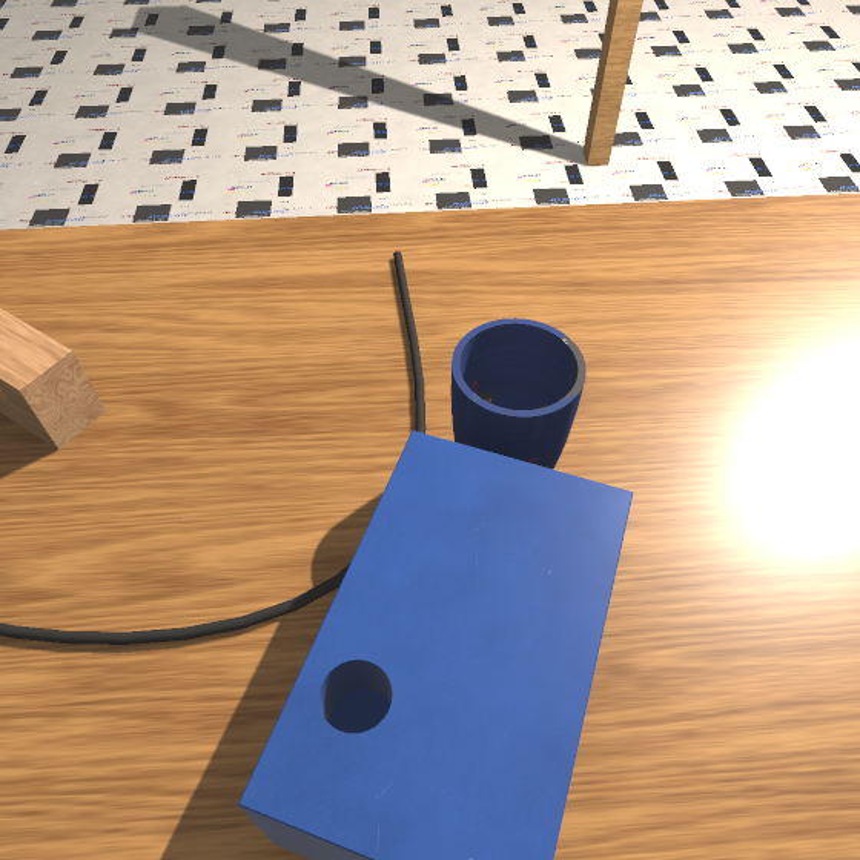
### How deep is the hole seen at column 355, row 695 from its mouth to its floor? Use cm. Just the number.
3.1

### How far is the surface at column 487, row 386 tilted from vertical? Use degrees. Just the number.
5

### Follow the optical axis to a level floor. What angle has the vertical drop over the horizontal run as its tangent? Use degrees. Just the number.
52

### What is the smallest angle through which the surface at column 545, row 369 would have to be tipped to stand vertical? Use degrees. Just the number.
2

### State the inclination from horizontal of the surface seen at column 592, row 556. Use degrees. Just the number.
0

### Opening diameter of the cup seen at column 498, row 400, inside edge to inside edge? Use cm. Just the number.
5.5

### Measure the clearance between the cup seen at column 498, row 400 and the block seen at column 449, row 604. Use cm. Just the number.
1.5

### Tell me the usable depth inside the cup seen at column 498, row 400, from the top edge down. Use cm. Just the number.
7.4

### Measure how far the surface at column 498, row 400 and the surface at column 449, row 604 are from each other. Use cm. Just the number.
15.2

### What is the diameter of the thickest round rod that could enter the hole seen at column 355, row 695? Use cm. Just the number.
2.6

